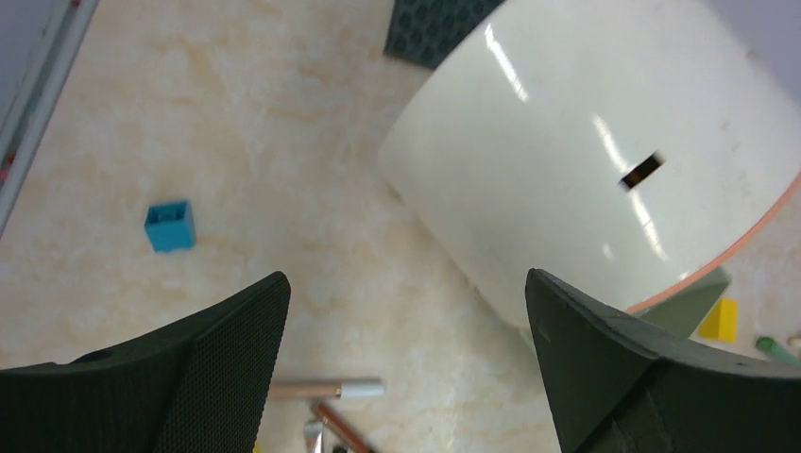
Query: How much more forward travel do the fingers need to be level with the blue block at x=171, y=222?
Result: Approx. 13.9 centimeters
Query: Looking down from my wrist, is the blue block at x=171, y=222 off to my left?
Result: Yep
